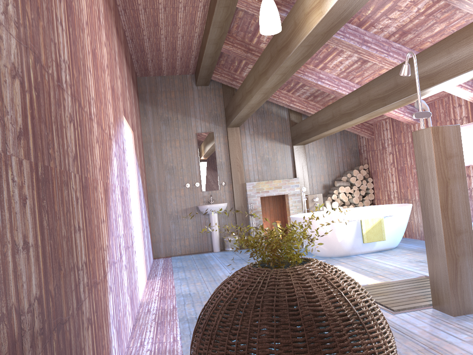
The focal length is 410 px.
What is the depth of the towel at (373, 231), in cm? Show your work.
Edges: (371, 218), (374, 241)
Actual span ≈ 35.2 cm
Span in the image = √((374 - 371)² + (241 - 218)²) = 23 px
Depth = focal length · actual span / span in the image = 410 · 35.2 / 23 = 627.5 cm
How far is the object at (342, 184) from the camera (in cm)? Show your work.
Edges: (334, 183), (350, 184)
Actual span ≈ 32.9 cm
Span in the image = √((350 - 334)² + (184 - 183)²) = 16 px
Depth = focal length · actual span / span in the image = 410 · 32.9 / 16 = 843.1 cm
